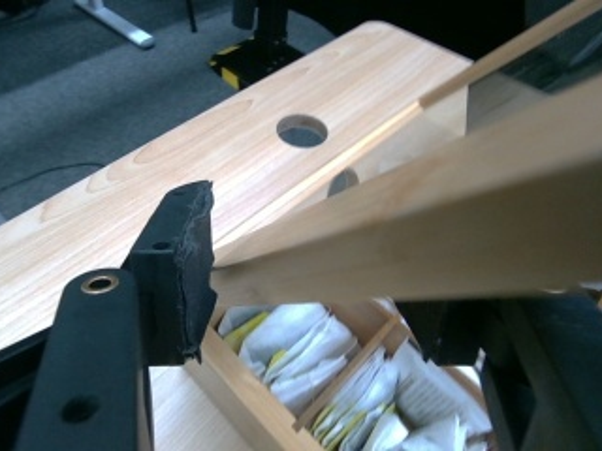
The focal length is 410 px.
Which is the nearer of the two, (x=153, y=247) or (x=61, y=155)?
(x=153, y=247)

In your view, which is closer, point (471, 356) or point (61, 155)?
point (471, 356)

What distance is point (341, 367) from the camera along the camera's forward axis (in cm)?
19.6

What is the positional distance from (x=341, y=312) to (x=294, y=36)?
1592 mm

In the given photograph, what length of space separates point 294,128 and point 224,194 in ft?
0.362

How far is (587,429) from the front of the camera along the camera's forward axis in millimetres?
49

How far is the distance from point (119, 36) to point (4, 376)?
193.1 centimetres

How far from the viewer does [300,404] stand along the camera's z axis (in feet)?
0.596

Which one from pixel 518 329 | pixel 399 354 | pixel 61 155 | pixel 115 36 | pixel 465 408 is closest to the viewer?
pixel 518 329

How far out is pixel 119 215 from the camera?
0.311 meters

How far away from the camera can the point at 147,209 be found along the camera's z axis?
0.317 metres

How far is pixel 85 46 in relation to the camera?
1.589m

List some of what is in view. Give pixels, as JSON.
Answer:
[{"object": "lid rail", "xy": [480, 215]}]

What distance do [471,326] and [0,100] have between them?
1.721 metres

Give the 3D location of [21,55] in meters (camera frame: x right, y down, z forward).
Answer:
(-1.097, -0.670, 1.511)

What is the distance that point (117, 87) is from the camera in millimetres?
1454

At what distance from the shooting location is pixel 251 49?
61.06 inches

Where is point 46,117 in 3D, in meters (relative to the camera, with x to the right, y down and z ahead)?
(-0.866, -0.368, 1.316)
